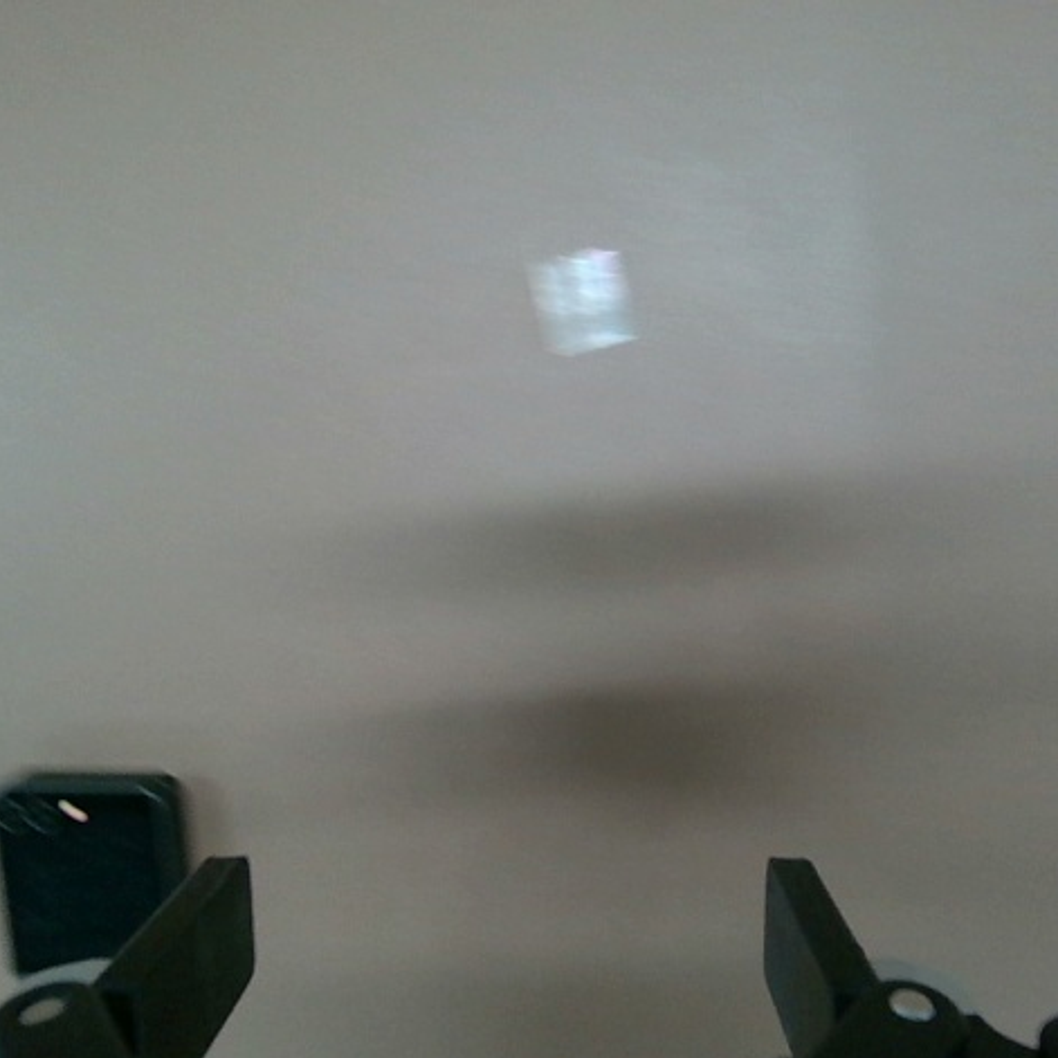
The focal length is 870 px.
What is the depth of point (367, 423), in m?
0.303
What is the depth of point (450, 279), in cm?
29.1
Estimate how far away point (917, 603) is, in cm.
29.5
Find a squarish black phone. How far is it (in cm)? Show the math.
Position in the image: (84, 868)
Edges: (2, 879), (186, 851)
Apparent size = √((186 − 2)² + (879 − 851)²) = 186 px
Physical size ≈ 7.5 cm
Depth = focal length × physical size / apparent size = 870 × 7.5 / 186 = 35.1 cm
